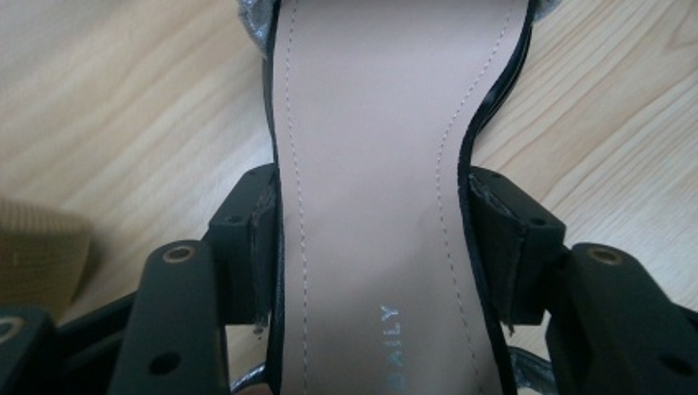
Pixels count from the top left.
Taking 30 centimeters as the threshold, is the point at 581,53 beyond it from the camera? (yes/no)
no
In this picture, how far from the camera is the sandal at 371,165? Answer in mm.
around 97 millimeters
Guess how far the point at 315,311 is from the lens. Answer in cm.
around 8.7 centimeters
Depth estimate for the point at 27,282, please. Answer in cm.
around 8.2 centimeters
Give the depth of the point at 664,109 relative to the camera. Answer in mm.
around 138 millimeters
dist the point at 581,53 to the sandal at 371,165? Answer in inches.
around 4.3 inches
